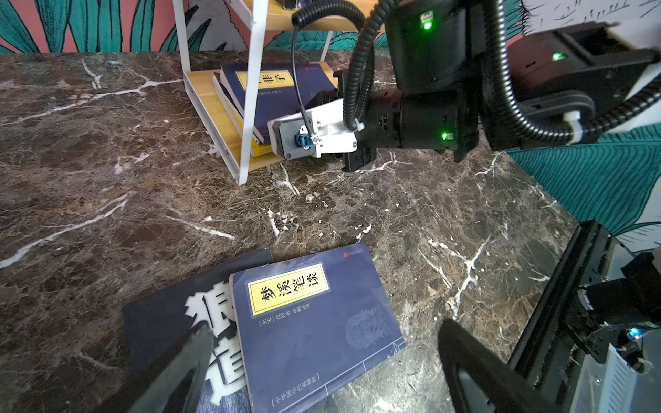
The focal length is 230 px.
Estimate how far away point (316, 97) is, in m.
0.260
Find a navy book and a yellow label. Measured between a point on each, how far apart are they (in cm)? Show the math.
Navy book: pixel (317, 326), depth: about 25.5 cm
Yellow label: pixel (276, 291), depth: about 25.4 cm
Offset in the image plane: about 5.8 cm
Depth offset = 25.5 - 25.4 = 0.1 cm
Total distance = sqrt(offset in the image plane^2 + depth offset^2) = sqrt(5.8^2 + 0.1^2) = 5.8 cm
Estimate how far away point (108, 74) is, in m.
0.366
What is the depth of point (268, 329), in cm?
23.3
